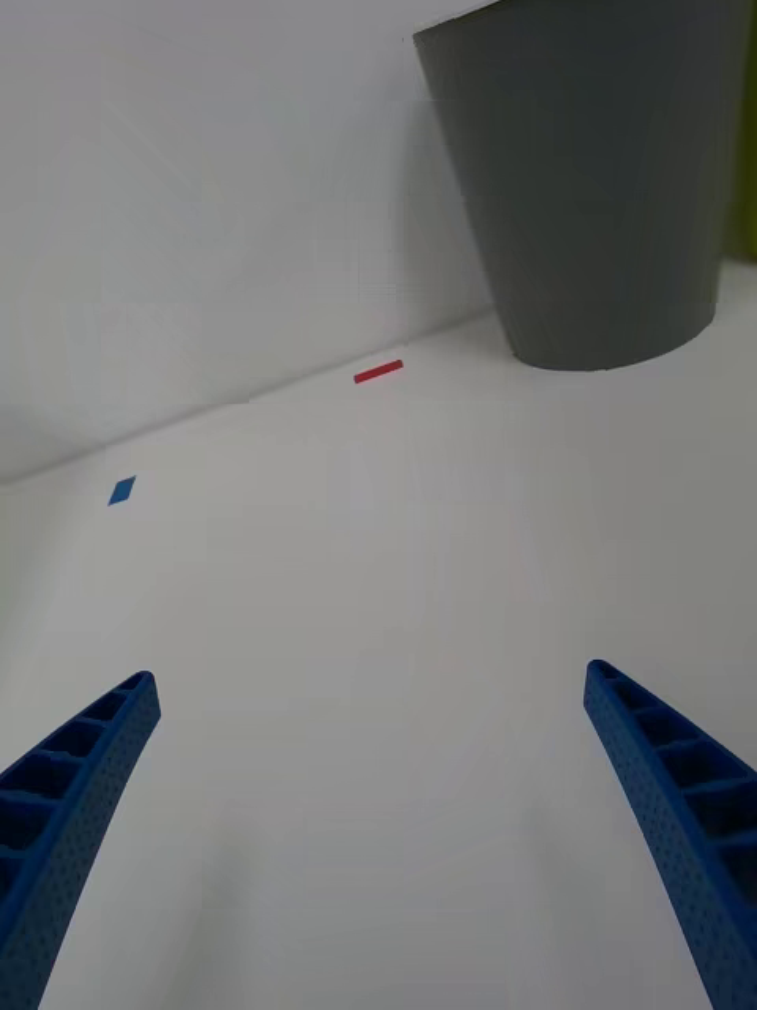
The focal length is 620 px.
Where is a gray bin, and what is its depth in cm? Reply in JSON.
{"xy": [607, 174], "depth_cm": 35.6}
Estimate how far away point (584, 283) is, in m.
0.404
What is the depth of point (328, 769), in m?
0.253
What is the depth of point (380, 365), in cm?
57.0
